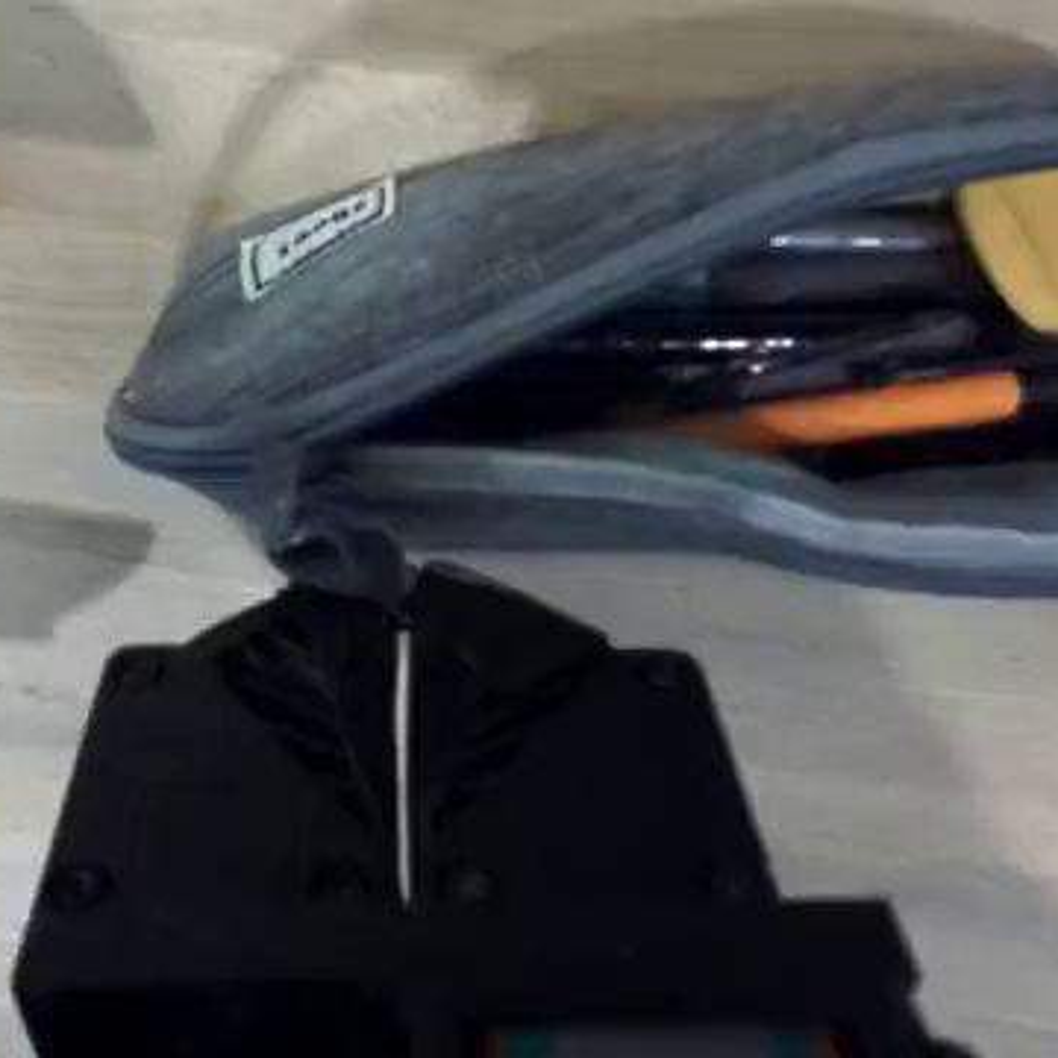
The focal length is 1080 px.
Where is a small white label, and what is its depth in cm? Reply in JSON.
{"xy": [301, 239], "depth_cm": 21.7}
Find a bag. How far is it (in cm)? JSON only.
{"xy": [398, 283], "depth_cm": 19.9}
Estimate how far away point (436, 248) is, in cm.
20.0
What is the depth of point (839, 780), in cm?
30.0
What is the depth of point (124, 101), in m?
0.26
